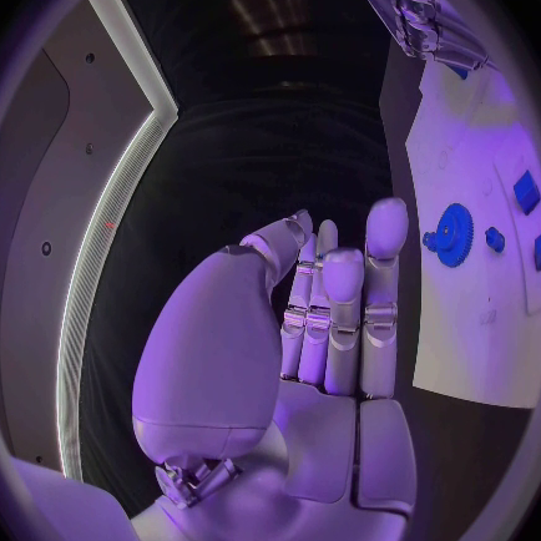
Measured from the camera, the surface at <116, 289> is 0.812 metres away.
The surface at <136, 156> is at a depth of 1.038 metres.
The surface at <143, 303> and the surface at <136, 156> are 1.054 metres apart.
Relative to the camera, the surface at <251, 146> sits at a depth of 0.903 metres.
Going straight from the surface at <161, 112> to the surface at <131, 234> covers 1.053 metres.
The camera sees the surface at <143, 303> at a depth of 0.748 metres.
